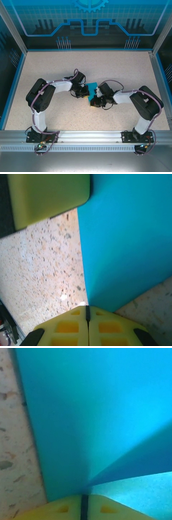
[request] How far would I have to move to get from the point at (130, 477) to the point at (152, 396) in a straight line, in cm? No need to be exact. Tell me briefly.
[reply] Roughly 3 cm in a straight line.
[request] How far would I have to move to get from the point at (98, 417) to the point at (3, 424) in a straight line, in cm? No need to be exact. Tell me briefly.
[reply] Roughly 3 cm in a straight line.
[request] How far would I have to move to get from the point at (44, 351) to the point at (146, 413) in a straight line, in cm? No need to be exact. Tell me briefly.
[reply] Roughly 4 cm in a straight line.
[request] I want to know how far the point at (3, 424) is from the camera. (in cm) No need to be exact. Tell me briefly.
[reply] Its depth is about 6 cm.
